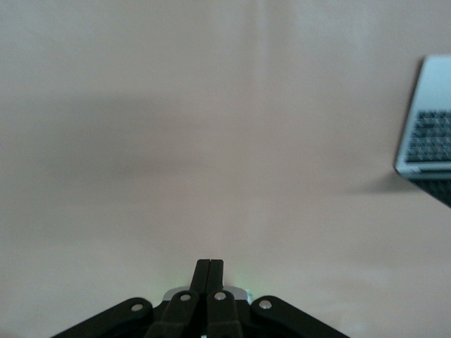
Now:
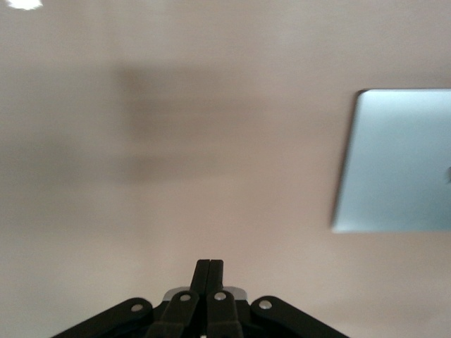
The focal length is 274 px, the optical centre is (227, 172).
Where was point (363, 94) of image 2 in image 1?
[427, 59]
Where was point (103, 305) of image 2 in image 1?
[199, 246]
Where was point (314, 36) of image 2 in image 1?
[395, 16]
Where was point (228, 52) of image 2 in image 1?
[333, 28]
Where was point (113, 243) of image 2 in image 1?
[219, 187]
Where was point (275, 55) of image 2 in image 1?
[366, 31]
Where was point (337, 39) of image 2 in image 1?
[412, 18]
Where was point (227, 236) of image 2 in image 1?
[311, 179]
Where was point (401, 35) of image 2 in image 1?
out of view
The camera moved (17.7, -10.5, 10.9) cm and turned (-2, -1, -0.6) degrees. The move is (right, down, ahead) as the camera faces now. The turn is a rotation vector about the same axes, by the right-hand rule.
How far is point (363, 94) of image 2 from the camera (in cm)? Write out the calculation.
Same point in image 1: (427, 59)
Lens distortion: small
Without the rotation = (427, 59) rotated by (2, 1, 0.6) degrees = (439, 48)
Shift in x = 439 - 363 = 76 px
Pixels from centre = 439 - 227 = 212 px
Depth = (focal length * move right - pixels from centre * move ahead) / shift = (274 * 17.7 - 212 * 10.9) / 76 = (4849.8 - 2310.8) / 76 = 2539 / 76 = 33.4 cm
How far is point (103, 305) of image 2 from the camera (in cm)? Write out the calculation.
Same point in image 1: (199, 246)
Lens distortion: small
Without the rotation = (199, 246) rotated by (2, 1, 0.6) degrees = (203, 235)
Shift in x = 203 - 103 = 100 px
Pixels from centre = 203 - 227 = -24 px
Depth = (focal length * move right - pixels from centre * move ahead) / shift = (274 * 17.7 - (-24) * 10.9) / 100 = (4849.8 - (-261.6)) / 100 = 5111.4 / 100 = 51.1 cm
